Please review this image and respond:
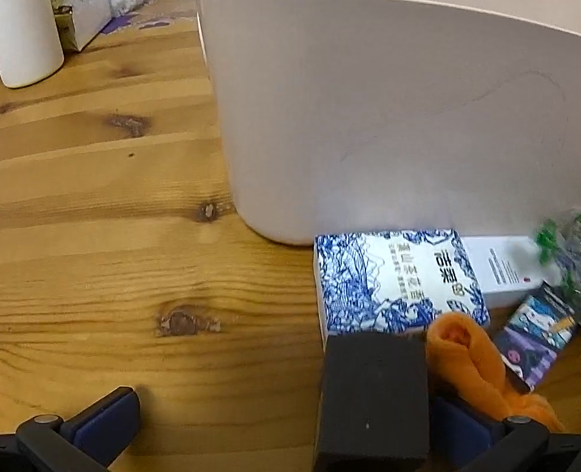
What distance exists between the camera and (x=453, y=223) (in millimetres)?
180

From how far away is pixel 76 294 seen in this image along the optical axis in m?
0.18

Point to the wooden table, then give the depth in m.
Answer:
(61,233), 0.206 m

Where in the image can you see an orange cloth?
(478,368)

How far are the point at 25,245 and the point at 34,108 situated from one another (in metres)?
0.16

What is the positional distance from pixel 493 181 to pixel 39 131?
0.29 metres

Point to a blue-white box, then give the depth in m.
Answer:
(393, 277), 0.161 m

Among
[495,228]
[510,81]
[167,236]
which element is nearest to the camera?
[510,81]

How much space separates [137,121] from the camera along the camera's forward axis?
27.6 centimetres

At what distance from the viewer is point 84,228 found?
0.21 m

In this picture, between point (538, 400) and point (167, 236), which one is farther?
point (167, 236)

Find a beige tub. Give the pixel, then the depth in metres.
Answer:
[431, 98], 0.130 metres

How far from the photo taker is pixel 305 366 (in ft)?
0.52

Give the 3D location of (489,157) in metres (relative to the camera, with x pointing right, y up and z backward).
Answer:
(0.074, 0.031, -0.150)

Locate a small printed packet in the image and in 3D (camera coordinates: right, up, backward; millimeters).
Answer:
(534, 339), at (91, -36, -141)

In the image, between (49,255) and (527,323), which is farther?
(49,255)

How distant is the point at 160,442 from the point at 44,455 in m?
0.07

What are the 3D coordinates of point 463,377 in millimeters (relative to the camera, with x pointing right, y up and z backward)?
(56, -44, -127)

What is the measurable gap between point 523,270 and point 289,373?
11.3 centimetres

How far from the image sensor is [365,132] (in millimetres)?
141

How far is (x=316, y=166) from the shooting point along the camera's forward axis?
153 millimetres

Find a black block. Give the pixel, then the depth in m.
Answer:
(369, 410), 0.116 m

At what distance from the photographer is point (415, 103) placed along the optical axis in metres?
0.13
